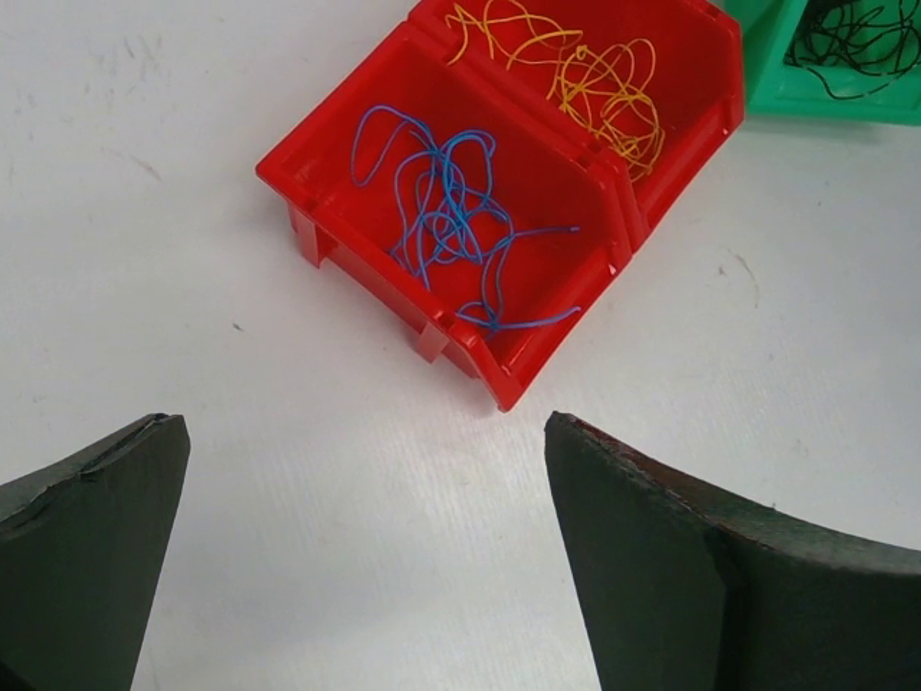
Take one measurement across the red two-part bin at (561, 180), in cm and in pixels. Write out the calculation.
Physical span ~ 18.0 cm
Edge pixels: (388, 38), (643, 241)
Span in the image = sqrt((643 - 388)**2 + (241 - 38)**2) = 326 px
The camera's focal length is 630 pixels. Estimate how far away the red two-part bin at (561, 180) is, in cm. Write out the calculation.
Distance from the camera = focal length * physical span / span in the image = 630 * 18.0 / 326 = 34.8 cm
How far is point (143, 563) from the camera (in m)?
0.123
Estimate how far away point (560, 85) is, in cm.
41.0
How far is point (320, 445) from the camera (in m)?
0.364
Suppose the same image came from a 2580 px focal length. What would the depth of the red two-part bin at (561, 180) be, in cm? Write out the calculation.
Distance from the camera = focal length * physical span / span in the image = 2580 * 18.0 / 326 = 142.5 cm
